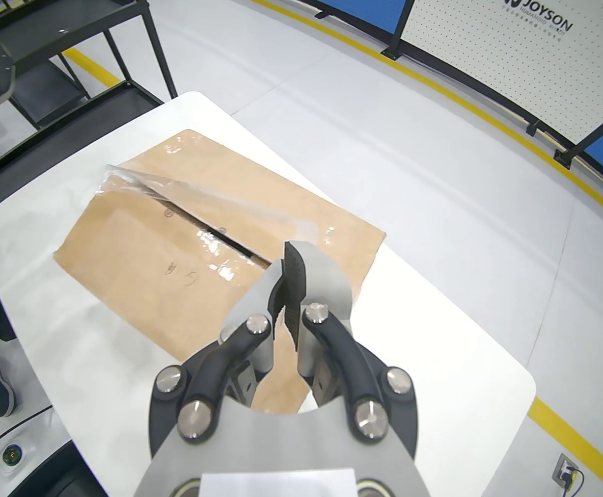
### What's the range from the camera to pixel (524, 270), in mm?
1189

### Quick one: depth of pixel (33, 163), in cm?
66.3

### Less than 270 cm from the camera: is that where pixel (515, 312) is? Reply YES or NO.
YES

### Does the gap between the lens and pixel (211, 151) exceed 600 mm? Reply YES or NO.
NO

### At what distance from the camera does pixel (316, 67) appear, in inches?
65.7

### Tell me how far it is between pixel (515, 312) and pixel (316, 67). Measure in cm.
194.4

